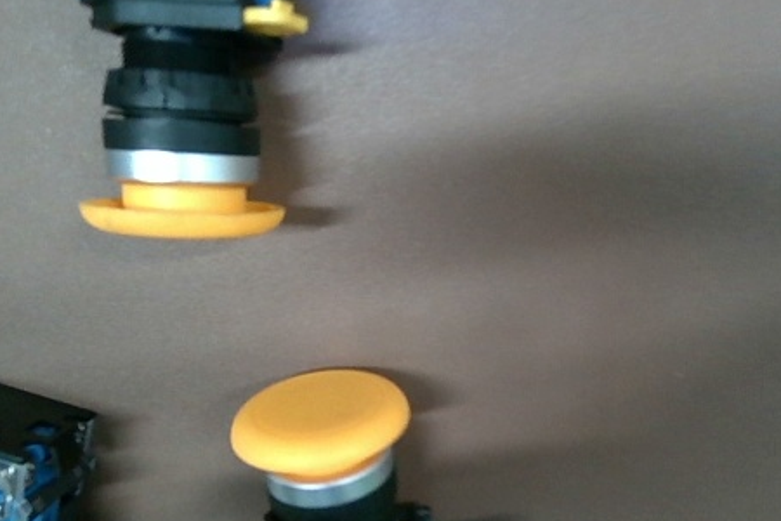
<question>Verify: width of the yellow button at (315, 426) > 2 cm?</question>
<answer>Yes.</answer>
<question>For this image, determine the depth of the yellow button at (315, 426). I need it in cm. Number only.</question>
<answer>14.0</answer>
